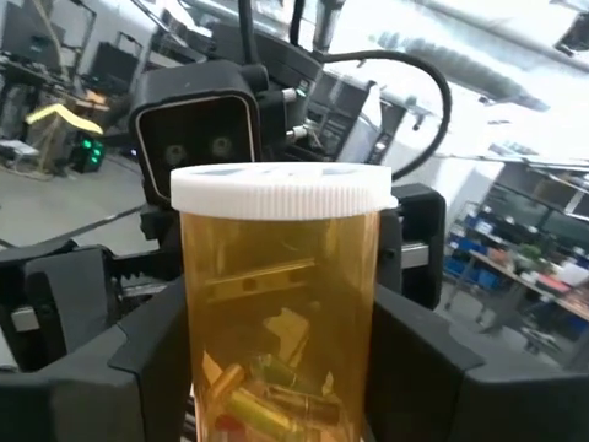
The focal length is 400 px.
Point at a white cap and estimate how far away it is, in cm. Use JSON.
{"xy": [249, 190], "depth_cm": 6.9}
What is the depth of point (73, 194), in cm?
387.7
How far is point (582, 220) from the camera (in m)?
4.64
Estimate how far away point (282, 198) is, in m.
0.07
